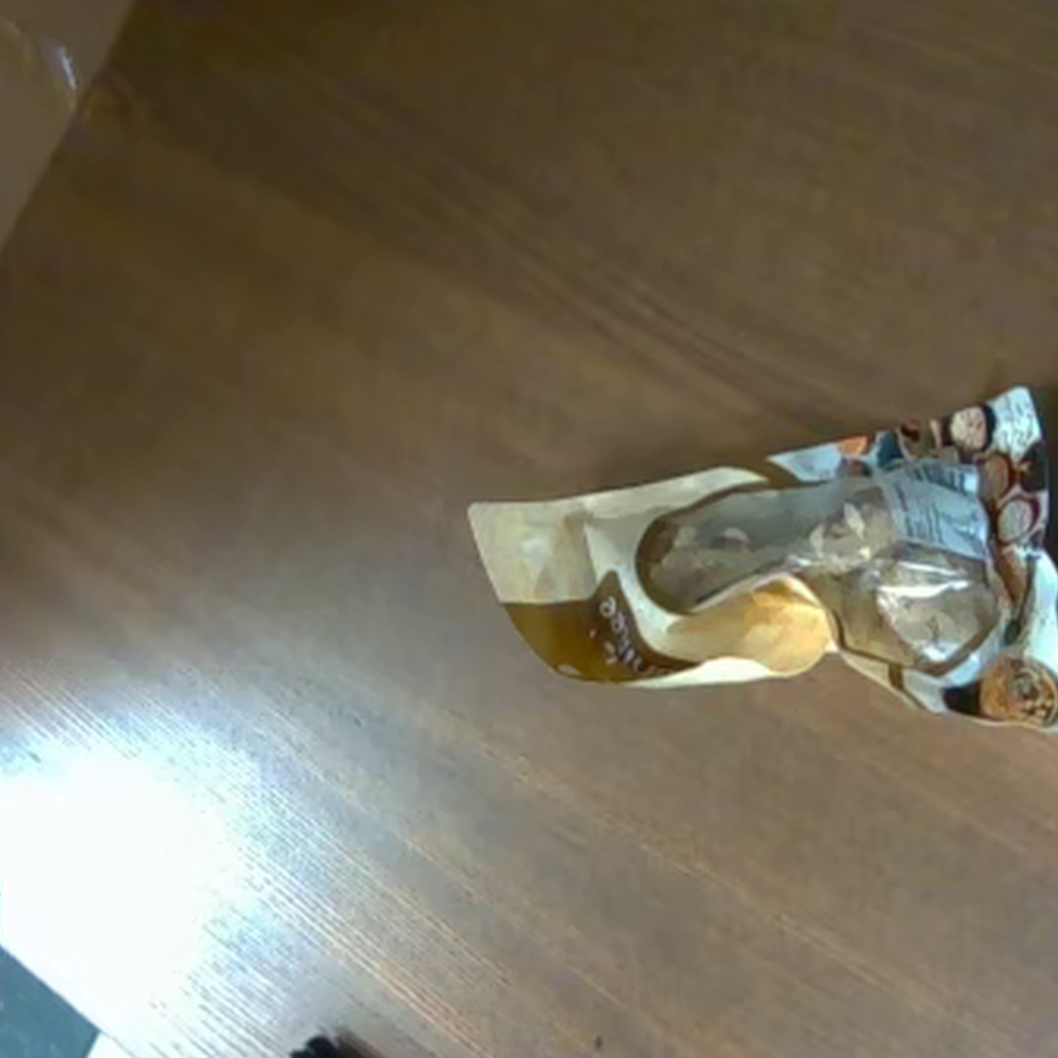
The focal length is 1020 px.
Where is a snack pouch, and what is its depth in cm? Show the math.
Position in the image: (849, 550)
Edges: (548, 662), (1046, 556)
Size in the image = sqrt((1046 - 548)^2 + (662 - 556)^2) = 509 px
Real size: about 17.9 cm
Depth = focal length * real size / size in the image = 1020 * 17.9 / 509 = 35.9 cm
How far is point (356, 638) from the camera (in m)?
0.458
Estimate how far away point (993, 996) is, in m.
0.372
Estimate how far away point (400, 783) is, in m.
0.443
